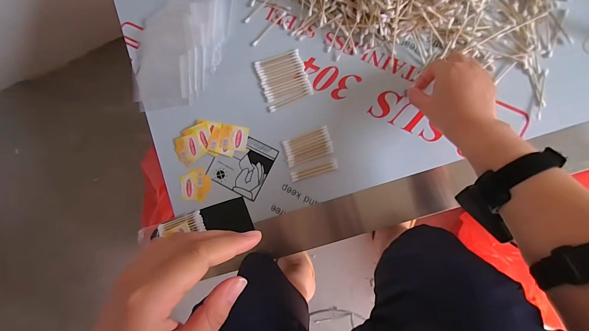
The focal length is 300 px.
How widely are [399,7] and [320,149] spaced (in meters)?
0.226

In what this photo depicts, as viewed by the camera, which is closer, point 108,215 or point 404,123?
point 404,123

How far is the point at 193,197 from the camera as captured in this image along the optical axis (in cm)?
47.2

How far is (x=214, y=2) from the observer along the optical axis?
49.1 cm

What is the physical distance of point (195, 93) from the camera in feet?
1.595

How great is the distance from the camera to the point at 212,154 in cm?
47.2

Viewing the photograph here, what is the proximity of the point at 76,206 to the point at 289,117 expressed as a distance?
95.5cm

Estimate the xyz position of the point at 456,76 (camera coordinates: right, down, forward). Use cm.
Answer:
(18.8, -10.4, 36.3)

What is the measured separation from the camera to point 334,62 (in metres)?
0.469

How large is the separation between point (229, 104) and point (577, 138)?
517mm

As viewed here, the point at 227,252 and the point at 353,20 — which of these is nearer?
the point at 227,252

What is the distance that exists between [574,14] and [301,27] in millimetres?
374

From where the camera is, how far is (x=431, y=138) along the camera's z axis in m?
0.445

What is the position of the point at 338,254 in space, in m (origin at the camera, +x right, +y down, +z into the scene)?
(0.131, 0.268, 0.894)

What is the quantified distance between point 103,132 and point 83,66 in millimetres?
226

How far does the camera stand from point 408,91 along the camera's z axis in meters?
0.445

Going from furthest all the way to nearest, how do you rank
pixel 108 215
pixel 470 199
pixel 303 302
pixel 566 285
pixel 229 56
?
pixel 108 215 > pixel 229 56 > pixel 303 302 > pixel 470 199 > pixel 566 285

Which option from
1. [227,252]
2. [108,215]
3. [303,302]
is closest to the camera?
[227,252]

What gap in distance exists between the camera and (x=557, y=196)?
264mm

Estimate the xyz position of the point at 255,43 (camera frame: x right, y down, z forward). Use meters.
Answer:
(-0.065, -0.196, 0.482)

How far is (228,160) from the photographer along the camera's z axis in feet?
1.546

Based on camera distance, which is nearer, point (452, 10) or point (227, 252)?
point (227, 252)

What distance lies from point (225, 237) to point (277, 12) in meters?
0.413
